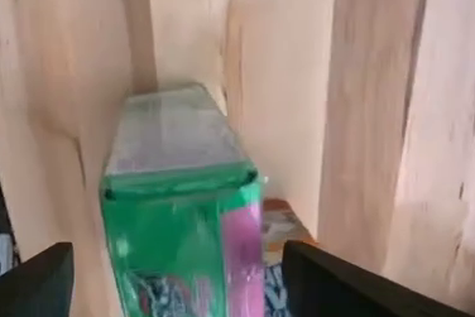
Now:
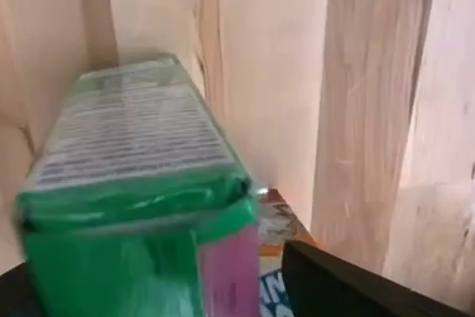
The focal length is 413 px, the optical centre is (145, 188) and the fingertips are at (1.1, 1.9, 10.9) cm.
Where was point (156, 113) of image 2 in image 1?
[190, 127]
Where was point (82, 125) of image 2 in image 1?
[137, 136]
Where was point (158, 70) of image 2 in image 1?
[190, 95]
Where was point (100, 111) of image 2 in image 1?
[148, 127]
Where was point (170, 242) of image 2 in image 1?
[202, 209]
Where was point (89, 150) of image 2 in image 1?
[145, 152]
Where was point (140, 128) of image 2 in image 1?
[180, 137]
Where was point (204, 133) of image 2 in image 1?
[227, 141]
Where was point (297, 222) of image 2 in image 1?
[302, 228]
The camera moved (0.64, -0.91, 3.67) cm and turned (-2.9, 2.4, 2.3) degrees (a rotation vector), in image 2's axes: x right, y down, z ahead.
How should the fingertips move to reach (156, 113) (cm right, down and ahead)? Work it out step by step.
In image 1: (190, 127)
Lens distortion: small, but the point shifts too little to triangulate reliably
Depth ≈ 11.1 cm
Right of the camera = (x − centre x) × depth ÷ focal length = (156 − 145) × 11.1 ÷ 413 = 0.3 cm
Down from the camera = (y − centre y) × depth ÷ focal length = (113 − 188) × 11.1 ÷ 413 = -2.0 cm
Offset = (right, down, depth) − fingertips = (0.3, -2.0, 11.1) − (1.1, 1.9, 10.9) = (-0.8, -3.9, 0.2) cm
Between the fingers? no
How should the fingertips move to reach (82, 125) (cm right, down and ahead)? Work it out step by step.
In image 1: (137, 136)
Lens distortion: small
Without the rotation = (137, 136) rotated by (2.9, -2.4, -2.3) degrees = (117, 115)
Shift in x = 117 − 82 = 35 px
Pixels from centre = 117 − 145 = -28 px
Depth = (focal length × move right − pixels from centre × move ahead) ÷ shift = (413 × 0.64 − (-28) × 3.67) ÷ 35 = (264.32 − (-102.76)) ÷ 35 = 367.08 ÷ 35 = 10.5 cm
Right of the camera = (x − centre x) × depth ÷ focal length = (82 − 145) × 10.5 ÷ 413 = -1.6 cm
Down from the camera = (y − centre y) × depth ÷ focal length = (125 − 188) × 10.5 ÷ 413 = -1.6 cm
Offset = (right, down, depth) − fingertips = (-1.6, -1.6, 10.5) − (1.1, 1.9, 10.9) = (-2.7, -3.5, -0.4) cm
Between the fingers? no
